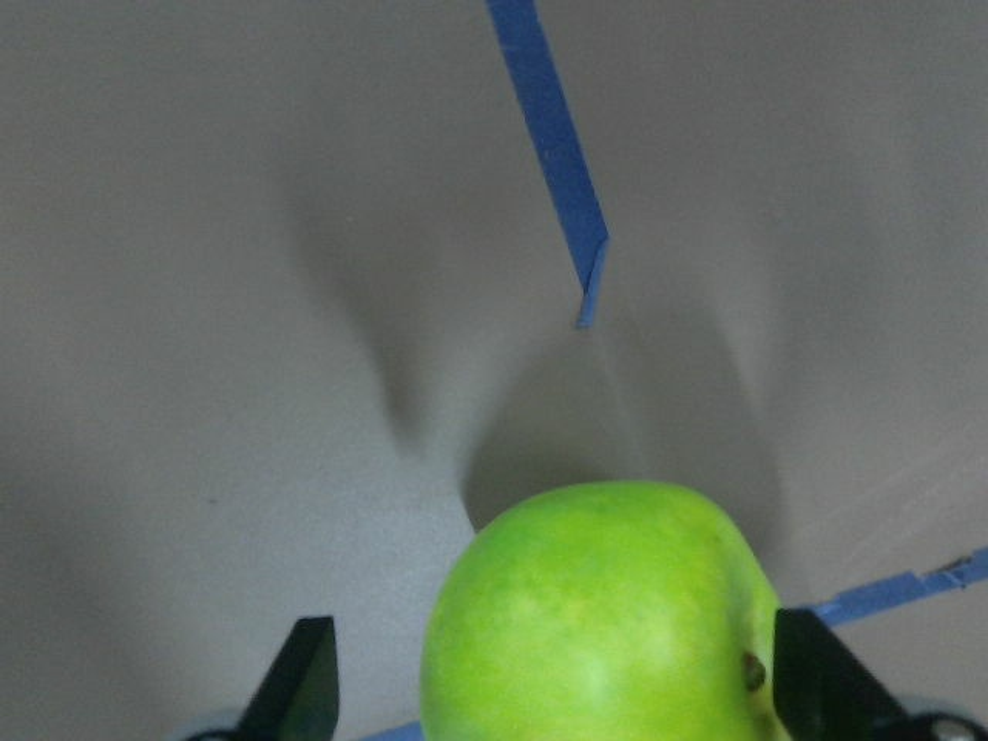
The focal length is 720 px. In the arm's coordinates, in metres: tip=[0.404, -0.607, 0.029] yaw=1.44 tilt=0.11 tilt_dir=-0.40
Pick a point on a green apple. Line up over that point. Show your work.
Green apple: pixel (605, 613)
Where the gripper would land: (550, 629)
Gap right in the picture ~ 0.010 m
Gap up in the picture ~ 0.019 m
Picture right, in the arm's axes = (cos(yaw), sin(yaw)) = (cos(1.44), sin(1.44)) = (0.130, 0.991)
Picture up, in the arm's axes = (-sin(yaw), cos(yaw)) = (-0.991, 0.130)
Move = gap right * picture right + gap up * picture up = 0.010 * (0.130, 0.991) + 0.019 * (-0.991, 0.130) = (-0.018, 0.012) m
Target = tip + move = (0.404, -0.607) + (-0.018, 0.012) = (0.386, -0.595) m
Distance to move = sqrt((-0.018)**2 + 0.012**2) = 0.022 m
Lined up already (within 0.02 m)? 0.022 >= 0.02, so no
